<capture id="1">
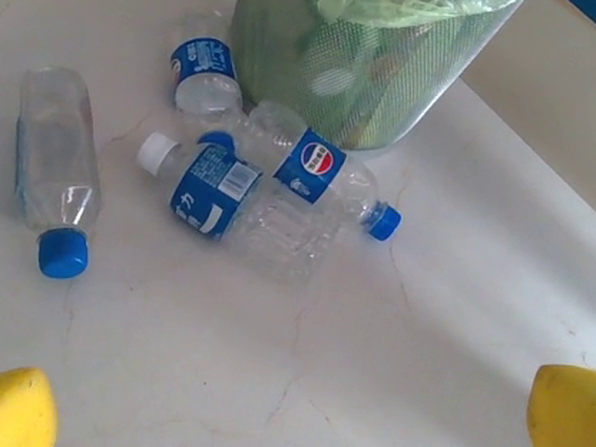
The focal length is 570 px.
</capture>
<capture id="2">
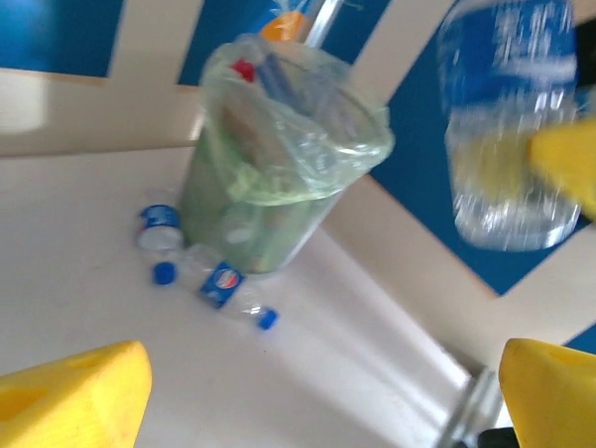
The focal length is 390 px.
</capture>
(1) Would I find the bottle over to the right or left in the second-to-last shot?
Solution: Left
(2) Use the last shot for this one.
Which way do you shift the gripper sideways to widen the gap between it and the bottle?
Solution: Left
